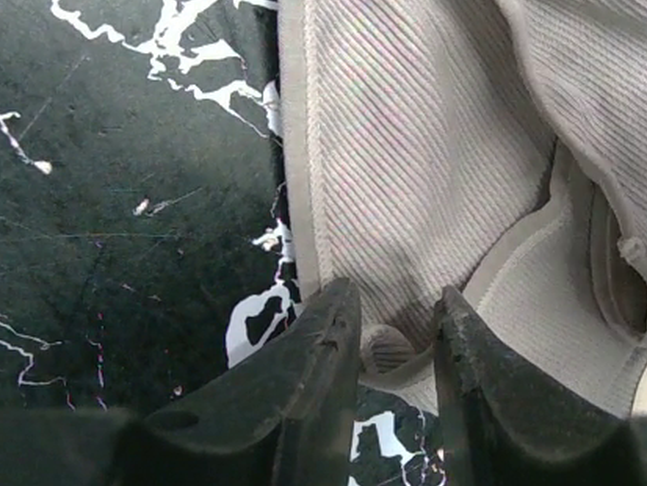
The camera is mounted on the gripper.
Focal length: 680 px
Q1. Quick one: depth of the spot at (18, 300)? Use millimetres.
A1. 125 mm.

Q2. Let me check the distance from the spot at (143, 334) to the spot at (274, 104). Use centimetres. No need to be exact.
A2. 5 cm.

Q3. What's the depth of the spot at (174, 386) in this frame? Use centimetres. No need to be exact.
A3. 14 cm.

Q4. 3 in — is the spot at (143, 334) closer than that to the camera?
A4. No.

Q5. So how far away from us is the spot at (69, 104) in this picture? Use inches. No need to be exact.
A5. 5 in.

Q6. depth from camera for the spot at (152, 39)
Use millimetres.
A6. 123 mm.

